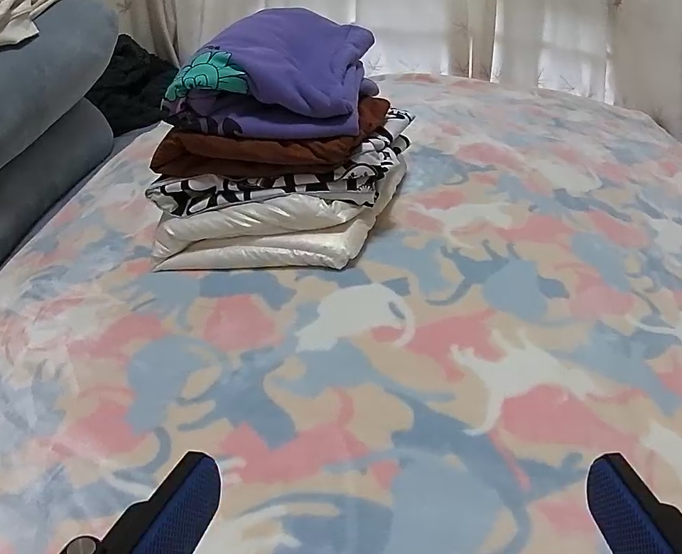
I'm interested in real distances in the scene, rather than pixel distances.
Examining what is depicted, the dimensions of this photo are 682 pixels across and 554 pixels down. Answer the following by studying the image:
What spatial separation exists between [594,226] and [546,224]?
8.0 centimetres

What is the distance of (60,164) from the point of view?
0.801 m

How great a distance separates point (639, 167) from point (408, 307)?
0.668 metres

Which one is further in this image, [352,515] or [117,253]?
[117,253]

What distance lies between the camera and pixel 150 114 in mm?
1169

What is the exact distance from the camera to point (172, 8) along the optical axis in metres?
1.207

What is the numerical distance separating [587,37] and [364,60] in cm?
75.9

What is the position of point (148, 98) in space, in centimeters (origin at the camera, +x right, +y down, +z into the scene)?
(-60.7, -56.4, 118.7)

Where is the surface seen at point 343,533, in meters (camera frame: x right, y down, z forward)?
(-0.002, 0.171, 0.258)

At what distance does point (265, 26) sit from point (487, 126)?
1.851ft

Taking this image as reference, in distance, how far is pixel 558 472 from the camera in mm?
281

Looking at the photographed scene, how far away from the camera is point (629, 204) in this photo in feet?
2.043

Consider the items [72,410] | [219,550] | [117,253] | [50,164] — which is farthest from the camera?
[50,164]

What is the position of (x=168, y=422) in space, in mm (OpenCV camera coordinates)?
(-156, 123, 349)

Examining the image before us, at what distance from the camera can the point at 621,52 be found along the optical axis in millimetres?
1105

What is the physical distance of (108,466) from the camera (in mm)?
309

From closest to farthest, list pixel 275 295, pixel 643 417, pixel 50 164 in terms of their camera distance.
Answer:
pixel 643 417 → pixel 275 295 → pixel 50 164

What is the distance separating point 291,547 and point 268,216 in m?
0.360

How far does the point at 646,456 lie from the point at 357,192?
16.40 inches

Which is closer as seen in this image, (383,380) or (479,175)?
(383,380)

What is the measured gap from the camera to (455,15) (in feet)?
3.949

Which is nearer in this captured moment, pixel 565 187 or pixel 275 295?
pixel 275 295

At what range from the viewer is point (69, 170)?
0.836m
